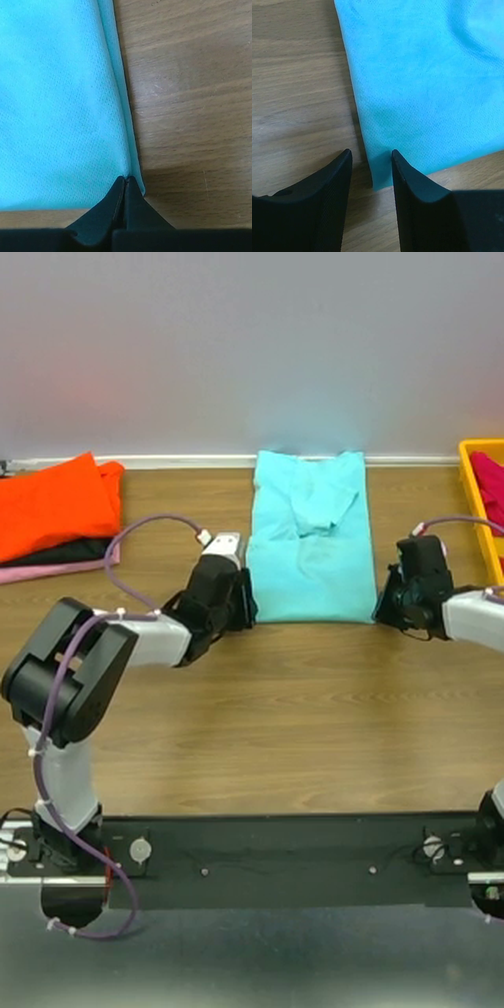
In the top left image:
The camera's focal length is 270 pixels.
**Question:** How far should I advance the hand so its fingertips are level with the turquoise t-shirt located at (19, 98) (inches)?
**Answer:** 1.6

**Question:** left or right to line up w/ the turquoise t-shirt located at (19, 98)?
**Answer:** left

